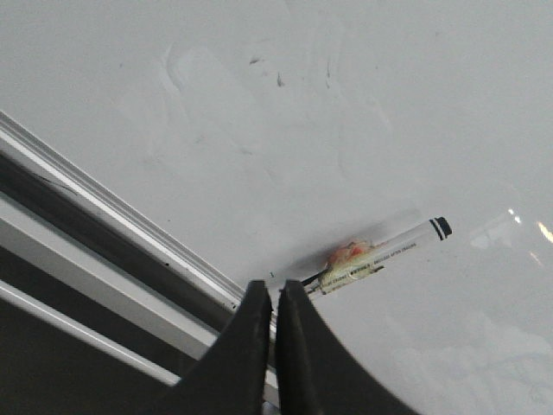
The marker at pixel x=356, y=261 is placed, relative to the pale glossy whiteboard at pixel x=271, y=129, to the right in this shot.
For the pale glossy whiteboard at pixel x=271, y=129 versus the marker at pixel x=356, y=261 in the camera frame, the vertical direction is up.
